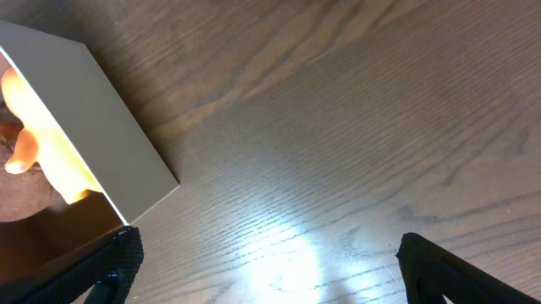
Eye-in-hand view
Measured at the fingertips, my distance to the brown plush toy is 28.8 centimetres.
